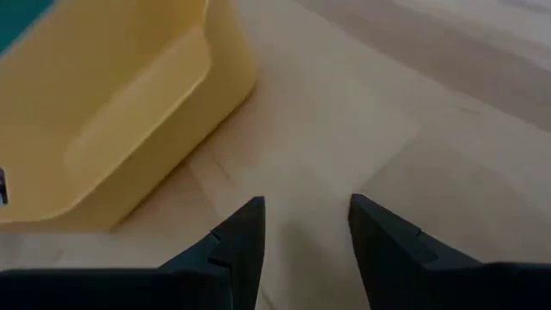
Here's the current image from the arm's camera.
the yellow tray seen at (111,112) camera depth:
0.192 m
